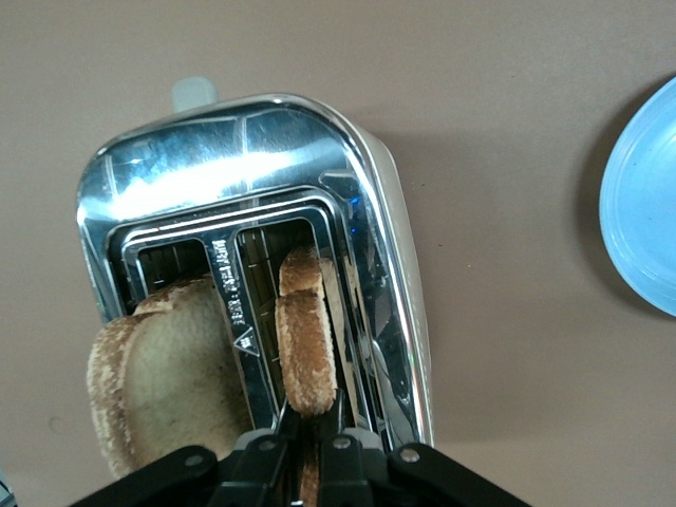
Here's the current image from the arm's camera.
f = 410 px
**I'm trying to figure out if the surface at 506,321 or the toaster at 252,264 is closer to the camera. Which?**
the toaster at 252,264

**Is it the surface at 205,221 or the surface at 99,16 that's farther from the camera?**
the surface at 99,16

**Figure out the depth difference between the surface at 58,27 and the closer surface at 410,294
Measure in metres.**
0.170 m

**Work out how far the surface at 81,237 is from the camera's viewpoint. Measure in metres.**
0.201 m

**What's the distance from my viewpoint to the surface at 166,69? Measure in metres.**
0.359 m

